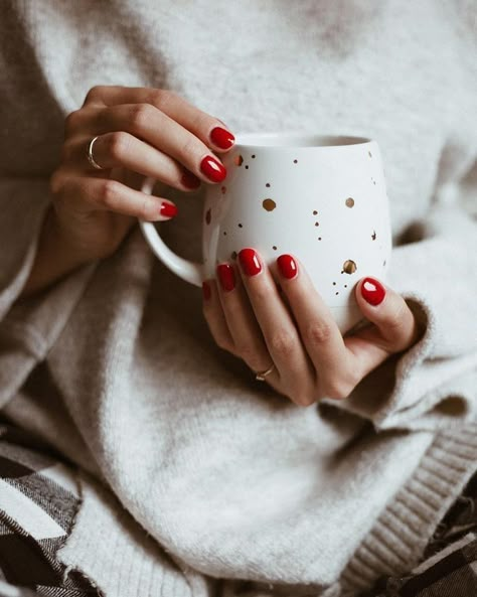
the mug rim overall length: 7.6 centimetres
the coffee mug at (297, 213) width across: 9.8 centimetres
